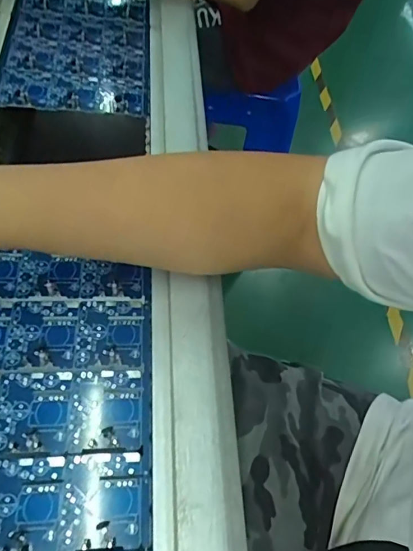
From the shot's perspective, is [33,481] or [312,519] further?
[312,519]

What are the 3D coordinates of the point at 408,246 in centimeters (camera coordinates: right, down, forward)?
(10.7, -1.6, 22.6)

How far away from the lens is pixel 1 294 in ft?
0.954

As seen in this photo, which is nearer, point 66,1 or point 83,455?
point 83,455

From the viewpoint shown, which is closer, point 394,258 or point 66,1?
point 394,258

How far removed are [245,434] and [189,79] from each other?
1.113 feet

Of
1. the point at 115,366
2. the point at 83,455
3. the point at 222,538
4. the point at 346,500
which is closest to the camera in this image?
the point at 222,538

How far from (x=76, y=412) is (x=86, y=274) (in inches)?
3.82

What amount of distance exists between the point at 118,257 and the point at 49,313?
0.065 m

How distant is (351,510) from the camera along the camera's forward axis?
36.4 cm

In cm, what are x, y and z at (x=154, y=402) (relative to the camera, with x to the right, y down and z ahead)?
(-3.2, 7.9, 26.5)

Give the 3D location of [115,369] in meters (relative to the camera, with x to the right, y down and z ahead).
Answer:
(-0.059, 0.060, 0.275)

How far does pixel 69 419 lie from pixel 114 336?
0.192 ft

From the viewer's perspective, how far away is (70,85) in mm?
402

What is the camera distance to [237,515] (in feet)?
0.765

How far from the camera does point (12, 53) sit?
0.410 metres

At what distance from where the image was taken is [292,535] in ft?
1.230

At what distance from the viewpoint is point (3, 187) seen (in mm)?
232

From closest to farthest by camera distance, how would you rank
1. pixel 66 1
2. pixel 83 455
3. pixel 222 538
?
pixel 222 538 → pixel 83 455 → pixel 66 1

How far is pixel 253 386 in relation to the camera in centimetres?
42.3

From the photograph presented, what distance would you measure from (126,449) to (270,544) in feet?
0.703

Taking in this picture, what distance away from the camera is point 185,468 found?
0.782 ft

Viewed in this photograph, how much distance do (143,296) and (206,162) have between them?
102 millimetres
